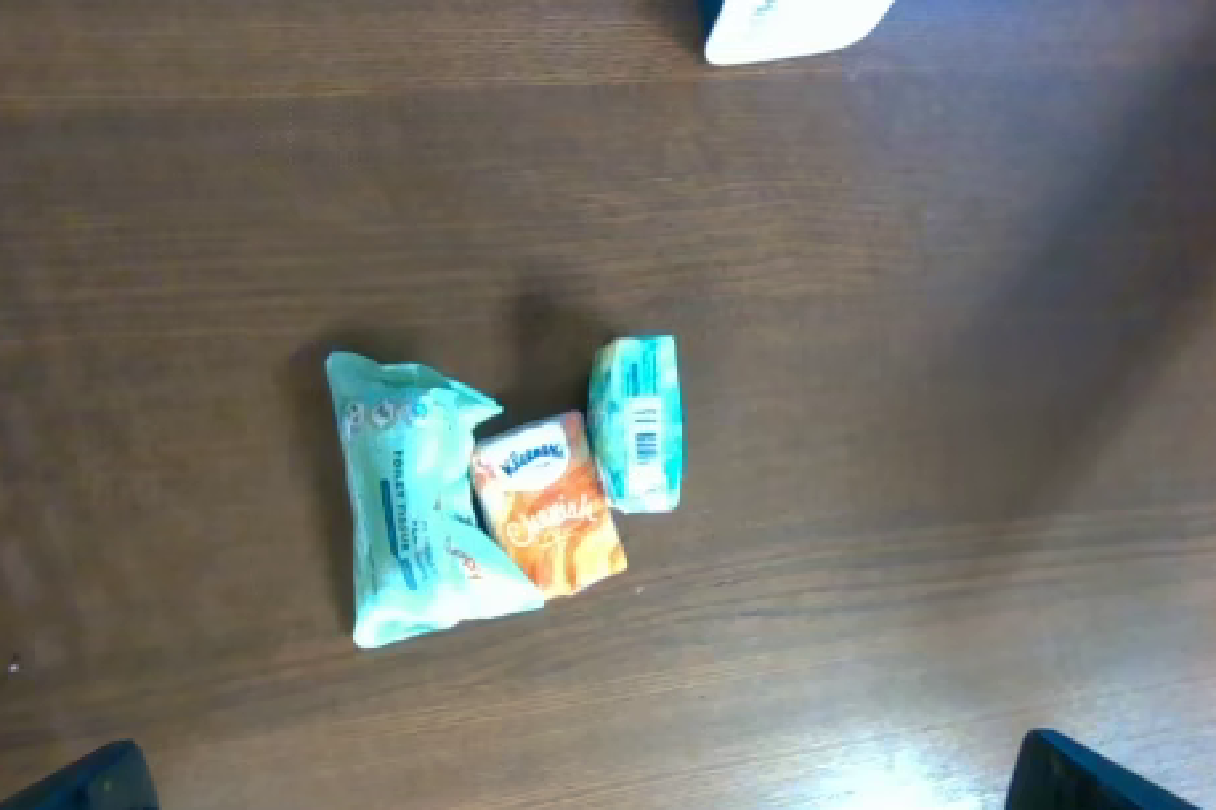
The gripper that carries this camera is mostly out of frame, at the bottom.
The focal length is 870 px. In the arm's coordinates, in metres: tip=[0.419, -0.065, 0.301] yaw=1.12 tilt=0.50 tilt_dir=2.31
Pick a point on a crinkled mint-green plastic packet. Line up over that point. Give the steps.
Crinkled mint-green plastic packet: pixel (442, 580)
Where the gripper would land: (458, 563)
Gap right in the picture ≈ -0.006 m
Gap up in the picture ≈ -0.008 m
Picture right, in the arm's axes = (cos(yaw), sin(yaw)) = (cos(1.12), sin(1.12)) = (0.436, 0.900)
Picture up, in the arm's axes = (-sin(yaw), cos(yaw)) = (-0.900, 0.436)
Move = gap right × picture right + gap up × picture up = -0.006 × (0.436, 0.900) + (-0.008) × (-0.900, 0.436) = (0.005, -0.009) m
New position = tip + move = (0.419, -0.065) + (0.005, -0.009) = (0.424, -0.074) m
Distance to move = √(0.005² + (-0.009)²) = 0.010 m
Lined up to begin with (within 0.02 m)? 0.010 < 0.02, so yes
